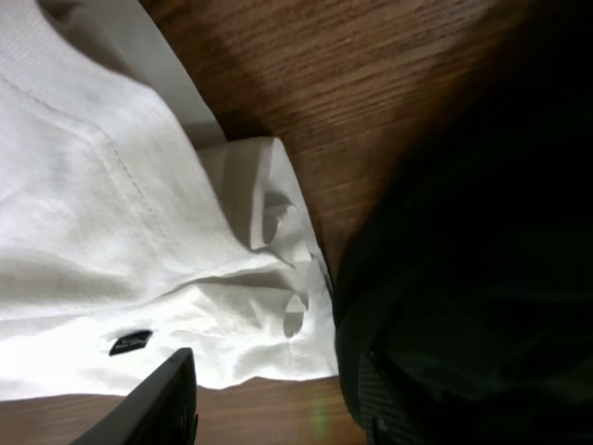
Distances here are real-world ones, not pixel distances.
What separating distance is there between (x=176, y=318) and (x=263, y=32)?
0.353ft

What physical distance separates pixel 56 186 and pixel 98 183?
0.046 feet

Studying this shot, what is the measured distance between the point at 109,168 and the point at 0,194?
1.60 inches

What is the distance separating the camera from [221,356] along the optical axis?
186mm

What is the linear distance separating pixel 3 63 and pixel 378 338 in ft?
0.449

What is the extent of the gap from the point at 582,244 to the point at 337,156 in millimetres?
67

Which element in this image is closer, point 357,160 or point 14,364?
point 357,160

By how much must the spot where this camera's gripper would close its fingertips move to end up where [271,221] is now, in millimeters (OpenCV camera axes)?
(-5, -35, 18)

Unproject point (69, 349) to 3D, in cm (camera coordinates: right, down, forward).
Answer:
(-10.3, 5.7, 17.8)

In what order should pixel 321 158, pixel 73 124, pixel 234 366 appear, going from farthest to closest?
pixel 234 366, pixel 321 158, pixel 73 124

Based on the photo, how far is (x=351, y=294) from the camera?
147 millimetres

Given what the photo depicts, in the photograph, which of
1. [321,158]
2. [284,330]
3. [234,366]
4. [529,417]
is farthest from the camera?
[529,417]

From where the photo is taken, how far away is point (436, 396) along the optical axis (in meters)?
0.208

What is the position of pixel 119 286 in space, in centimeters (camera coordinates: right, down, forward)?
(-5.9, 2.1, 13.3)

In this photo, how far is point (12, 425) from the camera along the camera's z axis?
29.8 centimetres

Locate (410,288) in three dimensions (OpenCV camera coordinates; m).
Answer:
(0.036, 0.021, 0.126)

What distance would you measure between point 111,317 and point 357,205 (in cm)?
10.2

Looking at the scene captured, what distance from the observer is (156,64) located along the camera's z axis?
0.310ft

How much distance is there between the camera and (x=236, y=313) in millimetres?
139

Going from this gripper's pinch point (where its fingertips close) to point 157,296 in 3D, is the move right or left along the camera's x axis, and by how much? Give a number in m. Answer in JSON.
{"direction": "left", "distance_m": 0.046}

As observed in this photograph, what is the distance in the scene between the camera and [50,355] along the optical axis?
0.184 meters

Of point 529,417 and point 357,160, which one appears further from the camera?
point 529,417

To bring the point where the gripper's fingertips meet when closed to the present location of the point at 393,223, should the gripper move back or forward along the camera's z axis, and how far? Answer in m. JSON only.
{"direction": "forward", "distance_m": 0.028}

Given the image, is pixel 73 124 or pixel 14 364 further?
pixel 14 364

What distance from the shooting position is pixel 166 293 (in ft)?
0.459

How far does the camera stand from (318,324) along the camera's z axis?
17.2 centimetres

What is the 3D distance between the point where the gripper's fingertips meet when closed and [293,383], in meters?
0.154
